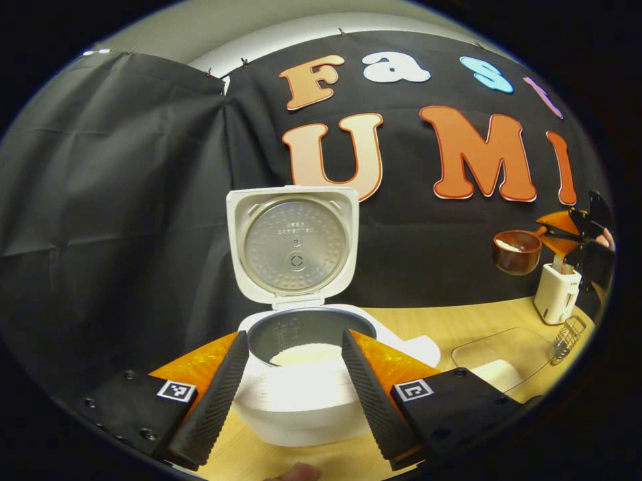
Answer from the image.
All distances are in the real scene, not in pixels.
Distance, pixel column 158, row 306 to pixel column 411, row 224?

81.6 cm

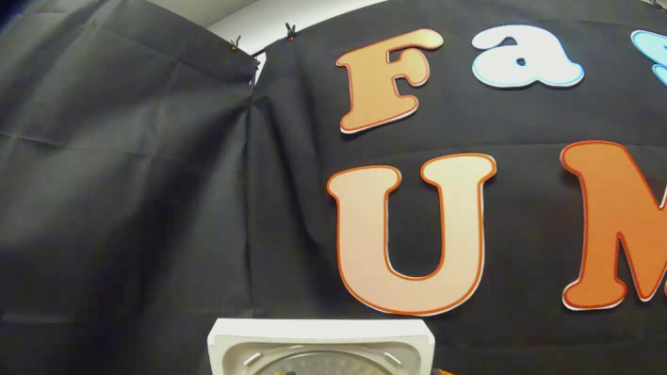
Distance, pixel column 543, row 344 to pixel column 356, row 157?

56.1 cm

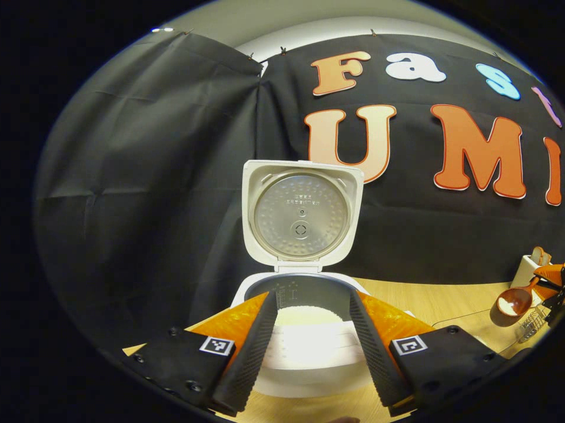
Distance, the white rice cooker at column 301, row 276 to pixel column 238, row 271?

46.5 cm

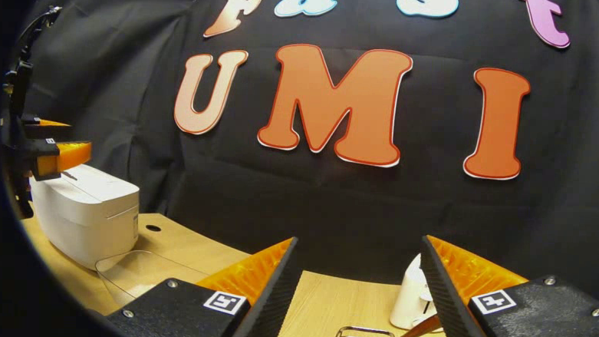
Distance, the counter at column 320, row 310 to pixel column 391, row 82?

63.1 cm

